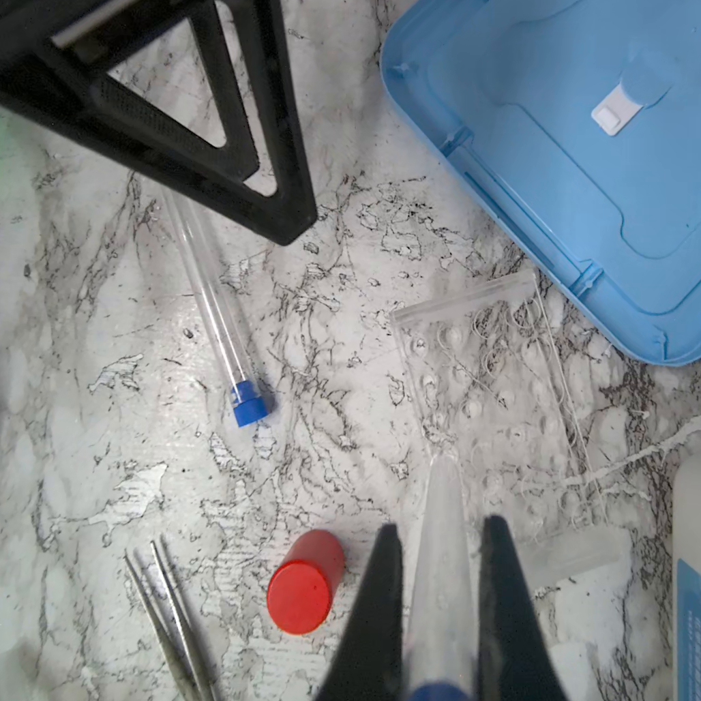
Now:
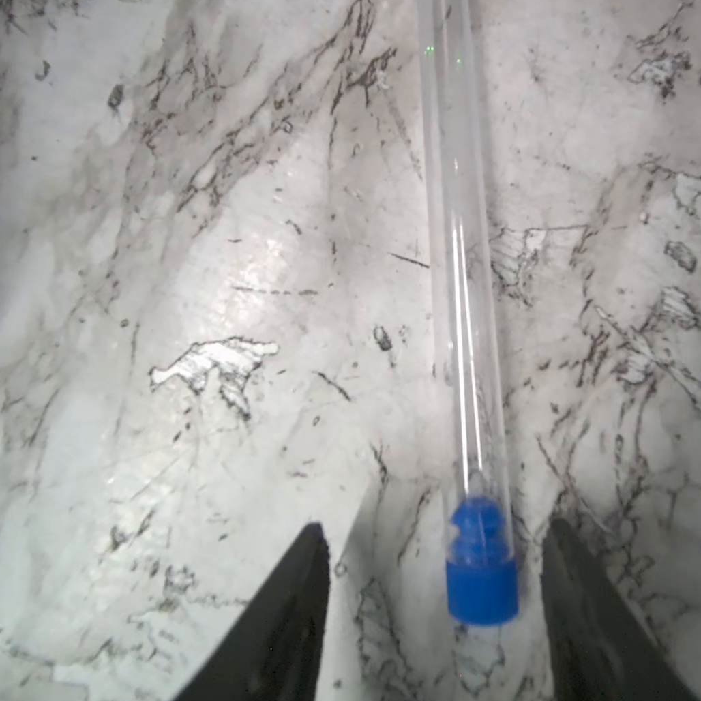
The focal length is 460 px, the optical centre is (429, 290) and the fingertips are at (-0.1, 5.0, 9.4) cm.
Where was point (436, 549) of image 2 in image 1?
[235, 410]
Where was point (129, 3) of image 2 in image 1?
[17, 223]
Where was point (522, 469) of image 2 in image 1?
[263, 364]
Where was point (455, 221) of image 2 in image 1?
[205, 270]
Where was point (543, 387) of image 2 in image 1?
[264, 327]
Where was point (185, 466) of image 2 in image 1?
[117, 419]
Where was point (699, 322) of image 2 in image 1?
[325, 274]
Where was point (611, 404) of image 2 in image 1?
[295, 323]
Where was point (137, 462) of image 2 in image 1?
[95, 426]
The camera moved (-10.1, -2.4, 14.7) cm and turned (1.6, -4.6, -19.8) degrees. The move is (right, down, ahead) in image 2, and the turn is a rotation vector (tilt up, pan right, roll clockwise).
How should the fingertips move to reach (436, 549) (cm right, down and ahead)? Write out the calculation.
Same point in image 1: (235, 410)
Lens distortion: small
With the camera's turn undone = (235, 410) rotated by (-1.6, 4.6, 19.8) degrees = (245, 355)
Parallax in y = 355 - 549 = -194 px
Pixels from centre = 355 - 290 = 65 px
Depth = (focal length * move down - pixels from centre * move ahead) / parallax = (460 * (-2.4) - 65 * 14.7) / (-194) = (-1104 - 955.5) / (-194) = -2059.5 / (-194) = 10.6 cm
Right of the camera ~ 0.2 cm
Down from the camera ~ 5.6 cm
From the fingertips = (right, down, depth) - fingertips = (0.2, 5.6, 10.6) - (-0.1, 5.0, 9.4) = (0.3, 0.6, 1.2) cm
Would the fingertips close on that exact spot? maybe
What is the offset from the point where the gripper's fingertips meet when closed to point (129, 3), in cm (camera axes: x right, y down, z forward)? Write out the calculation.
Same point in image 1: (17, 223)
Lens distortion: small
With the camera's turn undone = (17, 223) rotated by (-1.6, 4.6, 19.8) degrees = (122, 119)
Parallax in y = 119 - 3 = 116 px
Pixels from centre = 119 - 290 = -171 px
Depth = (focal length * move down - pixels from centre * move ahead) / parallax = (460 * (-2.4) - (-171) * 14.7) / 116 = (-1104 - (-2513.7)) / 116 = 1409.7 / 116 = 12.2 cm
Right of the camera ~ -7.9 cm
Down from the camera ~ -7.1 cm
From the fingertips = (right, down, depth) - fingertips = (-7.9, -7.1, 12.2) - (-0.1, 5.0, 9.4) = (-7.8, -12.1, 2.8) cm
Would the fingertips close on that exact spot? no
